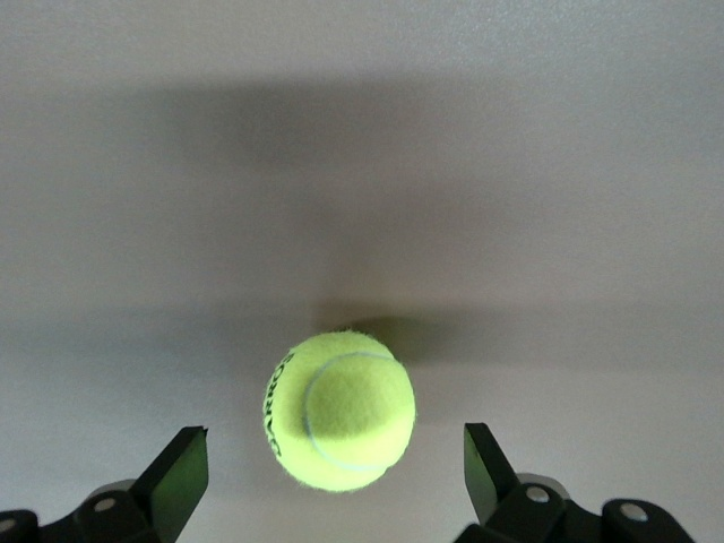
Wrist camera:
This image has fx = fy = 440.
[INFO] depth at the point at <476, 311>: 0.20 metres
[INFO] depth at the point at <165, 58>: 0.17 metres
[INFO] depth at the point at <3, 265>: 0.22 metres
